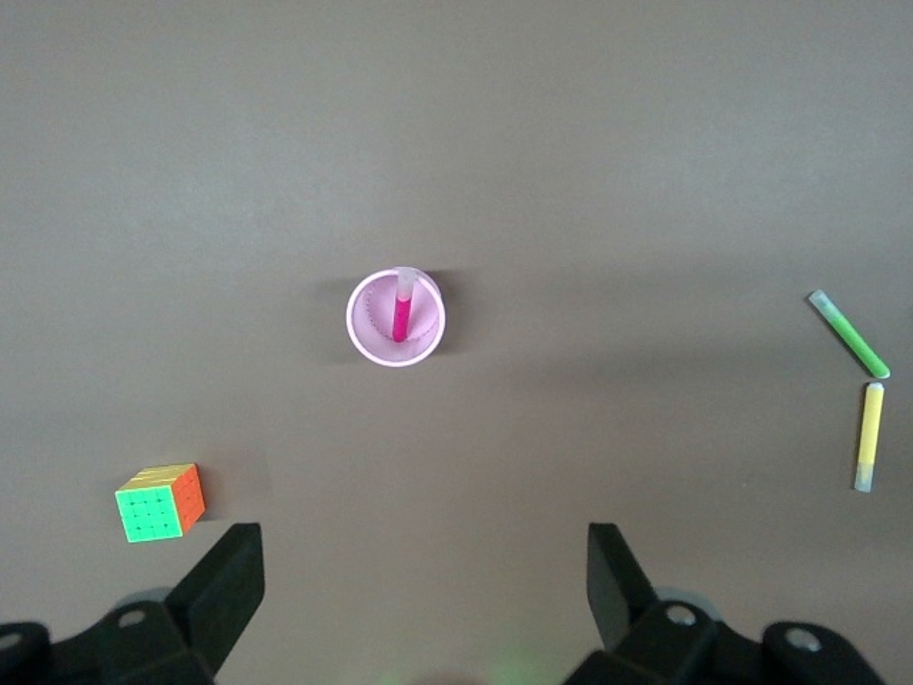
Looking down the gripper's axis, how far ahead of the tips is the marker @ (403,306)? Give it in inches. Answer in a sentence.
Only counting the approach direction, the marker @ (403,306) is forward of the fingertip plane by 14.9 inches.
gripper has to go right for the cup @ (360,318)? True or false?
false
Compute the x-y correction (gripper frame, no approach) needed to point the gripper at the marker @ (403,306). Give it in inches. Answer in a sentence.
The in-plane displacement from the gripper axis to the marker @ (403,306) amounts to 1.8 inches to the left and 2.8 inches up.
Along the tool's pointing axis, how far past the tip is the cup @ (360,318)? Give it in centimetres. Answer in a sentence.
The forward distance from the fingertips along the approach axis to the cup @ (360,318) is 39.5 centimetres.
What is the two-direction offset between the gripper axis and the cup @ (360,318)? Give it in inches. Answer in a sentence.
The sideways and vertical offset from the gripper's axis to the cup @ (360,318) is 3.6 inches to the left and 2.3 inches up.
